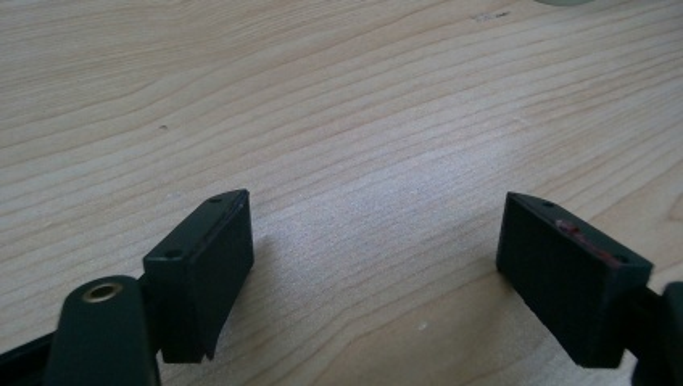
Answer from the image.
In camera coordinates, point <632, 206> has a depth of 11cm.
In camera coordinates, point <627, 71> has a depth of 14cm.
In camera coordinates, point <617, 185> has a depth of 12cm.
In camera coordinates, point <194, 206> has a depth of 11cm.
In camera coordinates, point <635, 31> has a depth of 16cm.
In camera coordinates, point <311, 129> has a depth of 13cm.
